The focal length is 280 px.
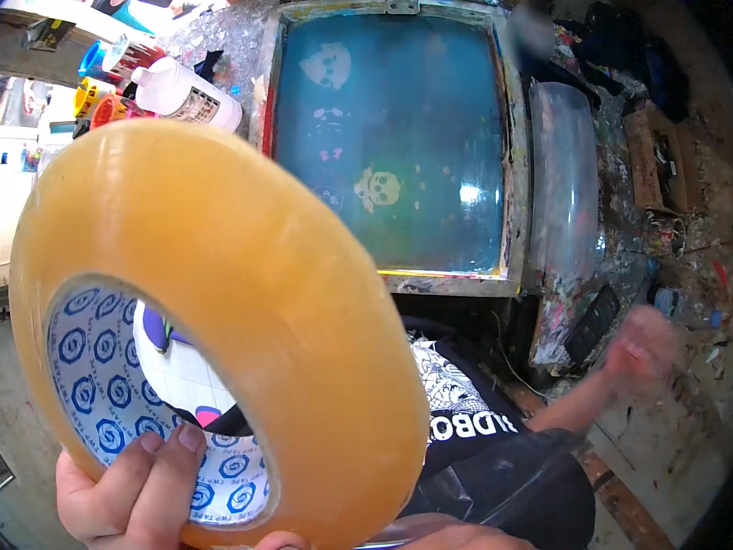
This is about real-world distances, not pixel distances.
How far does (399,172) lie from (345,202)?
0.10 meters

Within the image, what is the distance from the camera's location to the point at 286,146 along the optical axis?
0.43 metres

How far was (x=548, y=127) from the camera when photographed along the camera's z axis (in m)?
0.36

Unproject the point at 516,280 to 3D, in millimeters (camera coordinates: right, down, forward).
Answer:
(245, 9, 412)

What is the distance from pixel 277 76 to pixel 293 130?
116 mm

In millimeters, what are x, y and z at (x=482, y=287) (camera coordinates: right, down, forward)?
(182, 20, 417)

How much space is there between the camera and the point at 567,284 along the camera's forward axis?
428mm

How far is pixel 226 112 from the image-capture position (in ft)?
1.24

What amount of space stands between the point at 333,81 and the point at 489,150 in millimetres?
292

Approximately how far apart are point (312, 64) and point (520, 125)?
14.77 inches

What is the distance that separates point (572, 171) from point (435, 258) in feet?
1.03

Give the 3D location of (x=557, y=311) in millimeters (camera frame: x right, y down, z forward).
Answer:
(358, 68, 435)

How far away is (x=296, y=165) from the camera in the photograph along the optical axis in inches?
17.37

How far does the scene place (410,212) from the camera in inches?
17.38

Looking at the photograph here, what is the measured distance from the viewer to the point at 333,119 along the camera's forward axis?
419mm

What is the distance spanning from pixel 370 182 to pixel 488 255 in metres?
0.23

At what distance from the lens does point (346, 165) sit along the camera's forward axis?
434 millimetres

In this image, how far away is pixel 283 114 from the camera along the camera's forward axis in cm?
42.3
